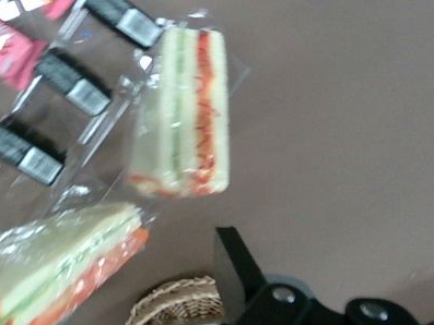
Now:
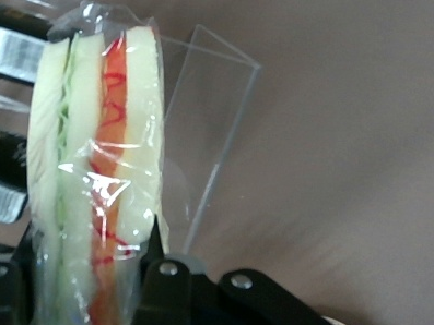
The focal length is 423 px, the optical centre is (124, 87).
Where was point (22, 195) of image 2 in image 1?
[106, 101]
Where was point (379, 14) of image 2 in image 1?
[311, 84]
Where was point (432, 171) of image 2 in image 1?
[319, 195]
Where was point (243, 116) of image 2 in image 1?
hidden
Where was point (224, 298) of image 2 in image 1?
on the gripper
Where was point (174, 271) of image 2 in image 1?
on the gripper
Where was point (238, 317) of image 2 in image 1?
on the gripper
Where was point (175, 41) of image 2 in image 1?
hidden
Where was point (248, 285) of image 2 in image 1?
on the gripper
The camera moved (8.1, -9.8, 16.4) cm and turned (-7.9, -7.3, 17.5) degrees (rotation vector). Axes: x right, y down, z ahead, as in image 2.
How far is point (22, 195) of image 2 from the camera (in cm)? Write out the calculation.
In image 1: (106, 101)
Lens distortion: small
Corrected for the turn = (106, 101) rotated by (7.9, 7.3, -17.5) degrees = (155, 40)
Shift in y = 40 - 195 = -155 px
Pixels from centre = 40 - 87 = -47 px
Depth = (focal length * move down - pixels from centre * move ahead) / shift = (423 * (-9.8) - (-47) * 16.4) / (-155) = (-4145.4 - (-770.8)) / (-155) = -3374.6 / (-155) = 21.8 cm
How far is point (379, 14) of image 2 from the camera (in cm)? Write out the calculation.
In image 1: (311, 84)
Lens distortion: small
Corrected for the turn = (311, 84) rotated by (7.9, 7.3, -17.5) degrees = (364, -46)
Shift in y = -46 - 14 = -60 px
Pixels from centre = -46 - 87 = -133 px
Depth = (focal length * move down - pixels from centre * move ahead) / shift = (423 * (-9.8) - (-133) * 16.4) / (-60) = (-4145.4 - (-2181.2)) / (-60) = -1964.2 / (-60) = 32.7 cm
